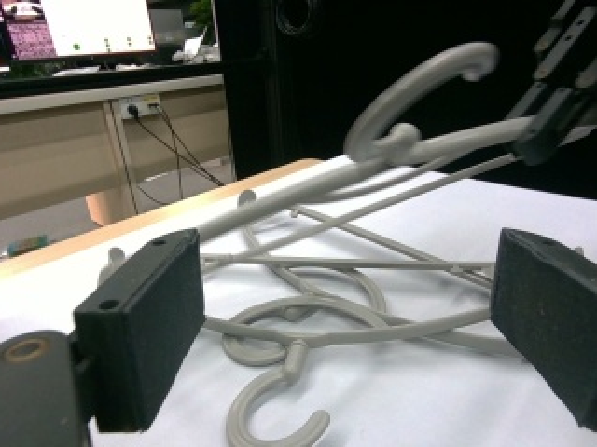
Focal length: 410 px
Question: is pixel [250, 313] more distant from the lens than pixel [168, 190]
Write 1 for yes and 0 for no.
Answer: 0

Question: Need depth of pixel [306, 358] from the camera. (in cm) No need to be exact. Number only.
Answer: 28

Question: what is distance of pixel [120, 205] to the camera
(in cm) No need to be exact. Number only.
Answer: 177

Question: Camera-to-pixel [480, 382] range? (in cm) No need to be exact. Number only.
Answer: 25

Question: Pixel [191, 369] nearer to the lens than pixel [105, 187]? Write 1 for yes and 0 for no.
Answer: 1

